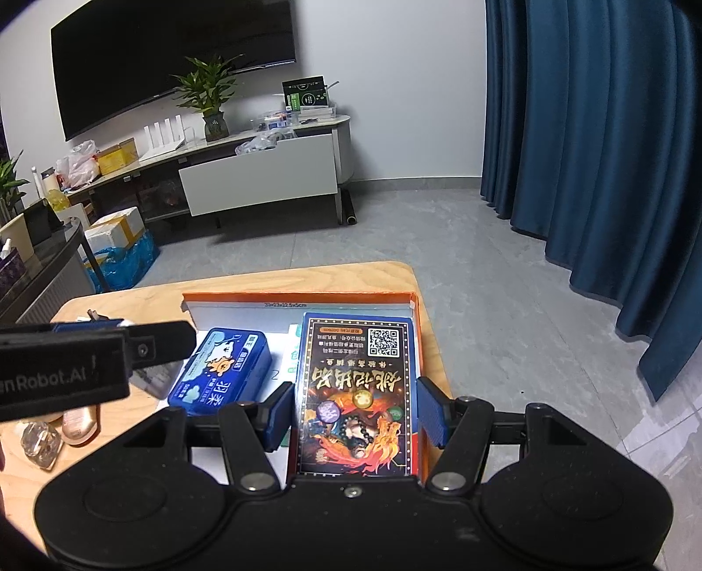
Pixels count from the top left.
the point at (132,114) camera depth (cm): 120.2
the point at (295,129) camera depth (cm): 108.8
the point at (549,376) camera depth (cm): 69.7
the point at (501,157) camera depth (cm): 124.2
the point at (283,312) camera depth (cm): 29.3
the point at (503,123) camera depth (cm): 114.3
